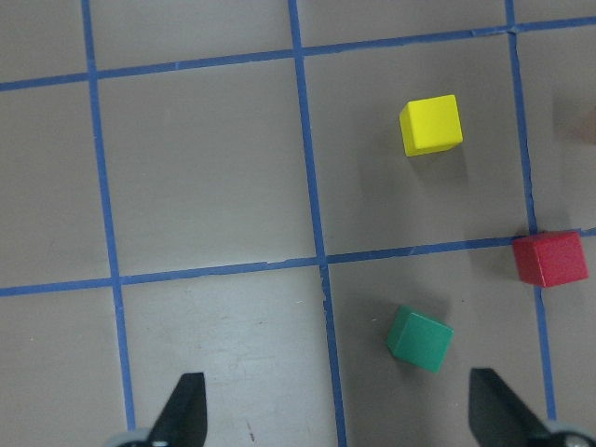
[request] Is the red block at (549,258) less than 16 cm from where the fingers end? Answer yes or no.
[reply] no
